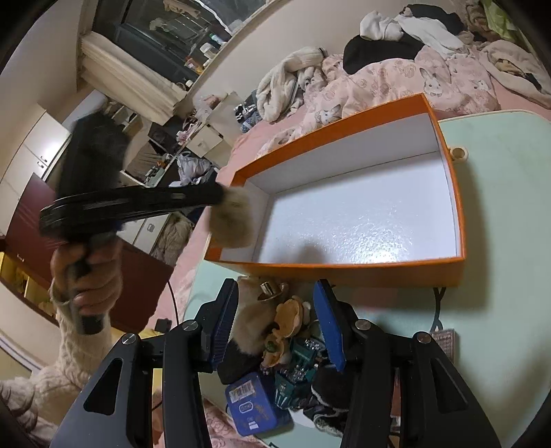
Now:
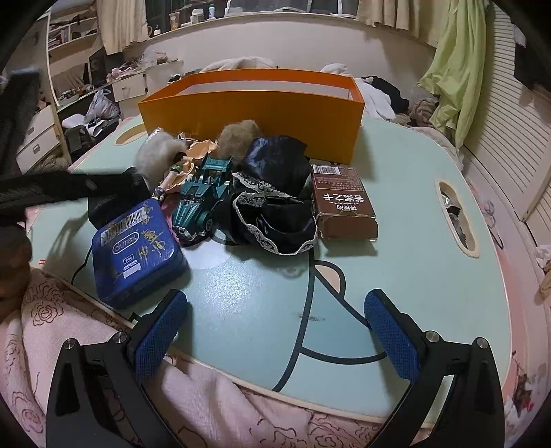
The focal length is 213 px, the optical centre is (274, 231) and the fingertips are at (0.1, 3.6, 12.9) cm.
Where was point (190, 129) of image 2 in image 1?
[273, 276]
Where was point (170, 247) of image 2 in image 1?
[273, 420]
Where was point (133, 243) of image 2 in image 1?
[250, 410]
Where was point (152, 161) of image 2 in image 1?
[249, 342]
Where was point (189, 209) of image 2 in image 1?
[283, 398]
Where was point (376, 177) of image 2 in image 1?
[492, 300]
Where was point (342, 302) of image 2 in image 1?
out of view
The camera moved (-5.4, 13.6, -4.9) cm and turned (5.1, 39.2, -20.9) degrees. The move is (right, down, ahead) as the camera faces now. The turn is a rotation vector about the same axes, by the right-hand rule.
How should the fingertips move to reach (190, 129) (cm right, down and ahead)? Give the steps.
In image 1: (273, 276)
Lens distortion: too large to triangulate
Estimated depth ≈ 19.1 cm
Right of the camera ≈ -8.7 cm
Down from the camera ≈ -10.6 cm
Offset = (right, down, depth) - fingertips = (-8.7, -10.6, 19.1) - (0.1, 3.6, 12.9) = (-8.8, -14.2, 6.2) cm
Between the fingers? no
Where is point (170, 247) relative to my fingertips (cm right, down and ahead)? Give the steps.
In image 1: (273, 420)
Lens distortion: too large to triangulate
Estimated depth ≈ 11.0 cm
Right of the camera ≈ -5.9 cm
Down from the camera ≈ 0.9 cm
Offset = (right, down, depth) - fingertips = (-5.9, 0.9, 11.0) - (0.1, 3.6, 12.9) = (-6.0, -2.7, -1.9) cm
Between the fingers? no
